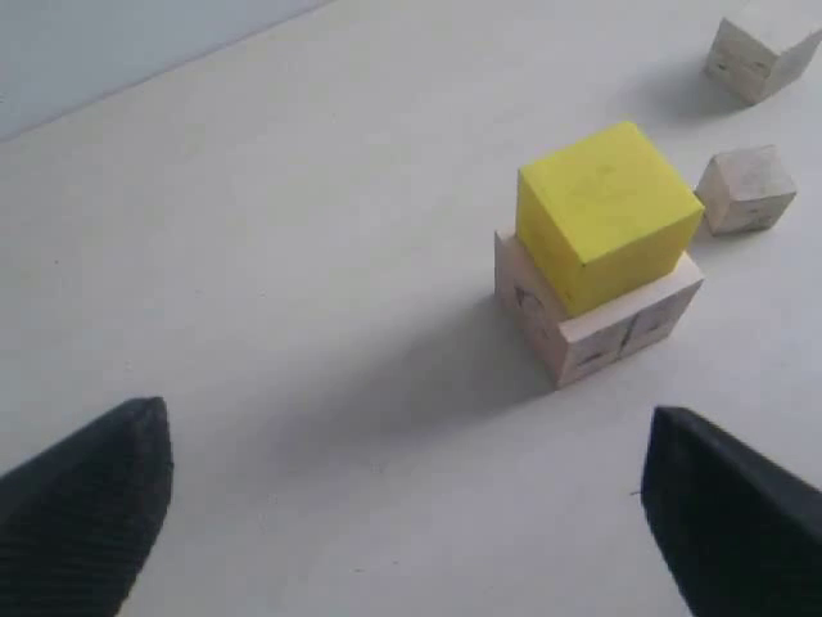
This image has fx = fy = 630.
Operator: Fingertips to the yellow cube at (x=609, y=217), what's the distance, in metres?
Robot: 0.195 m.
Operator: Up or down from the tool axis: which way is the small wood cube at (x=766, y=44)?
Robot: Up.
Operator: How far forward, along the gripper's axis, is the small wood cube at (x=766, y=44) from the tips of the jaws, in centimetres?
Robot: 36.5 cm.
